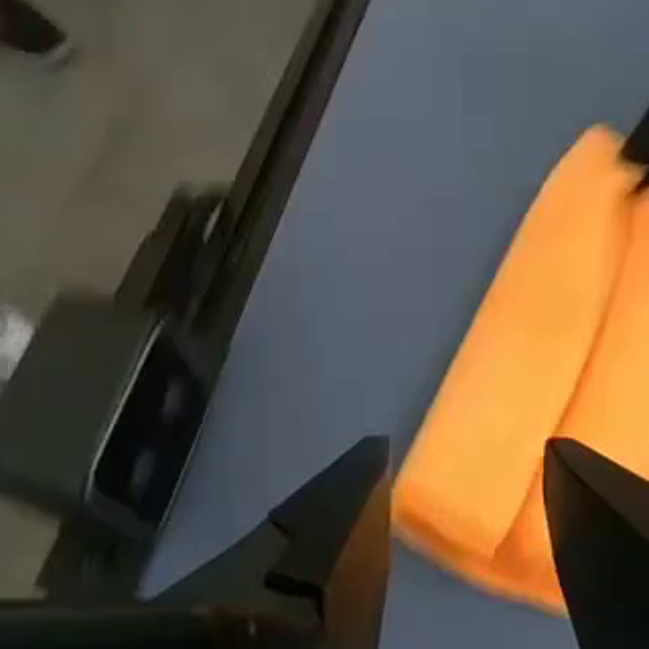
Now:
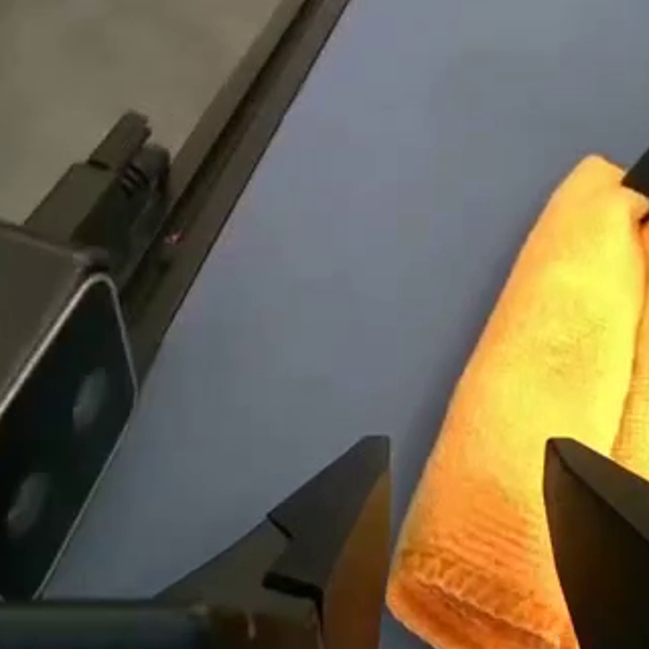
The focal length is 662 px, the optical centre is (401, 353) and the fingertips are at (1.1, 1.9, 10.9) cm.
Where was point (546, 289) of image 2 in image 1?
[534, 268]
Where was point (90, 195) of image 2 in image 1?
[156, 261]
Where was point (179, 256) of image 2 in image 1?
[241, 267]
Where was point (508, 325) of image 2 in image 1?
[498, 304]
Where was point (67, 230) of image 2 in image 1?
[142, 295]
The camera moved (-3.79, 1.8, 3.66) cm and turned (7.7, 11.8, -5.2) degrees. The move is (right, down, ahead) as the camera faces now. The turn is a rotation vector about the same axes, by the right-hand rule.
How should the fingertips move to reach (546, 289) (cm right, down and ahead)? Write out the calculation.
Match in image 1: (534, 268)
Lens distortion: small
Without the rotation = (534, 268) rotated by (-7.7, -11.8, 5.2) degrees = (398, 364)
Shift in x = 398 - 546 = -148 px
Pixels from centre = 398 - 401 = -3 px
Depth = (focal length × move right - pixels from centre × move ahead) / shift = (662 × (-3.79) - (-3) × 3.66) / (-148) = (-2508.98 - (-10.98)) / (-148) = -2498 / (-148) = 16.9 cm
Right of the camera = (x - centre x) × depth / focal length = (546 - 401) × 16.9 / 662 = 3.7 cm
Down from the camera = (y - centre y) × depth / focal length = (289 - 353) × 16.9 / 662 = -1.6 cm
From the fingertips = (right, down, depth) - fingertips = (3.7, -1.6, 16.9) - (1.1, 1.9, 10.9) = (2.6, -3.5, 6.0) cm
Is that point where the fingertips would close? no
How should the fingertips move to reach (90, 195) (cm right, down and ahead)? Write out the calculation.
Match in image 1: (156, 261)
Lens distortion: small
Without the rotation = (156, 261) rotated by (-7.7, -11.8, 5.2) degrees = (-3, 316)
Shift in y = 316 - 195 = 121 px
Pixels from centre = 316 - 353 = -37 px
Depth = (focal length × move down - pixels from centre × move ahead) / shift = (662 × 1.8 - (-37) × 3.66) / 121 = (1191.6 - (-135.42)) / 121 = 1327.02 / 121 = 11.0 cm
Right of the camera = (x - centre x) × depth / focal length = (90 - 401) × 11.0 / 662 = -5.2 cm
Down from the camera = (y - centre y) × depth / focal length = (195 - 353) × 11.0 / 662 = -2.6 cm
From the fingertips = (right, down, depth) - fingertips = (-5.2, -2.6, 11.0) - (1.1, 1.9, 10.9) = (-6.3, -4.5, 0.1) cm
Is that point where the fingertips would close? no
